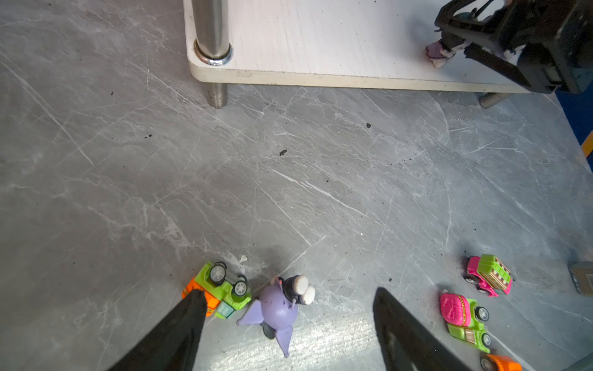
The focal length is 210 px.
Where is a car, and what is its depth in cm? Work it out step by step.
Location: (225, 287)
Opposite edges: (197, 274), (241, 308)
Size in the image = √((241 − 197)² + (308 − 274)²) = 56 px
Actual size ≈ 4.4 cm
Distance = focal length × actual size / size in the image = 210 × 4.4 / 56 = 16.5 cm
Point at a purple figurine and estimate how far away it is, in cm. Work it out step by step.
Location: (272, 311)
Opposite edges: (265, 334), (305, 276)
Size in the image = √((305 − 265)² + (334 − 276)²) = 70 px
Actual size ≈ 6.1 cm
Distance = focal length × actual size / size in the image = 210 × 6.1 / 70 = 18.3 cm
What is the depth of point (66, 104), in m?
0.193
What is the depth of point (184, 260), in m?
0.188
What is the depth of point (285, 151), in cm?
24.2
